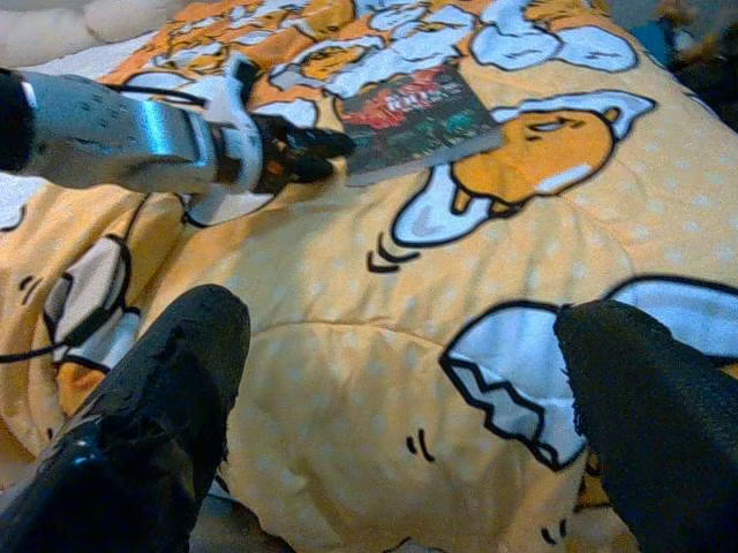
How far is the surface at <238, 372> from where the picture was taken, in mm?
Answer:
The depth is 94 mm.
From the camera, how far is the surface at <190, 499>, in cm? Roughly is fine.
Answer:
Around 7 cm.
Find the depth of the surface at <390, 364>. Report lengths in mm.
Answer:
Close to 330 mm.
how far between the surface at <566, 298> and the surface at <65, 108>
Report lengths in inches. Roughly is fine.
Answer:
13 in
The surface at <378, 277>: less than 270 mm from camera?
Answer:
No
